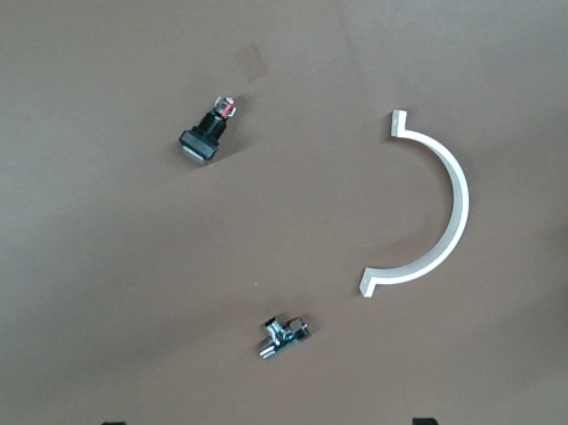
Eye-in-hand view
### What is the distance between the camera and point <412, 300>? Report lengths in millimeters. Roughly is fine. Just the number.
527

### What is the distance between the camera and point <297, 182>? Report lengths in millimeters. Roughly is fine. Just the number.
495

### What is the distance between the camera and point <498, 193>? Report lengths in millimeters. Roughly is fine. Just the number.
507

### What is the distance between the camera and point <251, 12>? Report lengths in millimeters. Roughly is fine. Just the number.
462

